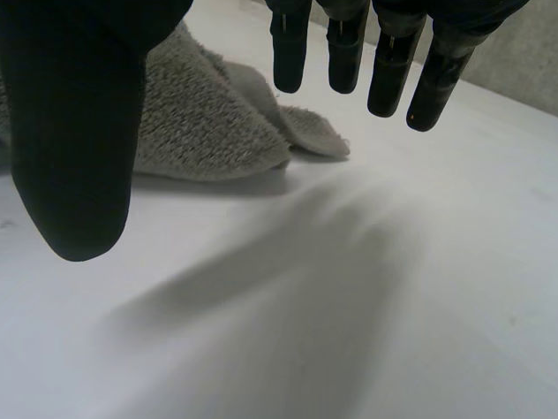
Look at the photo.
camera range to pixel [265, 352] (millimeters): 138
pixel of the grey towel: [205, 122]
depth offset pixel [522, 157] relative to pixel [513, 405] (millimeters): 214
